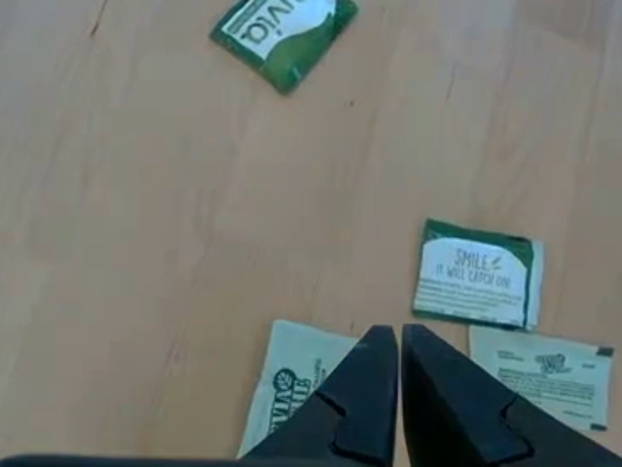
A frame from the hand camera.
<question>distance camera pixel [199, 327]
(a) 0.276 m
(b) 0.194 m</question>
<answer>b</answer>
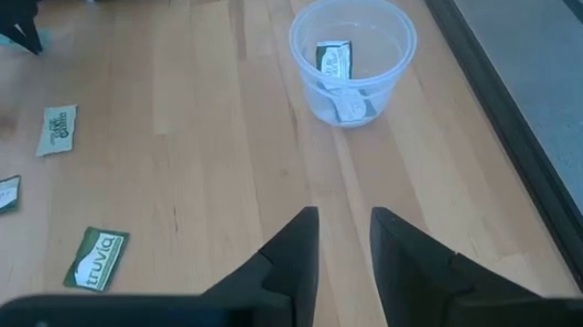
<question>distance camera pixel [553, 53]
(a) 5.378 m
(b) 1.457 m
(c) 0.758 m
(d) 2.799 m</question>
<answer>b</answer>
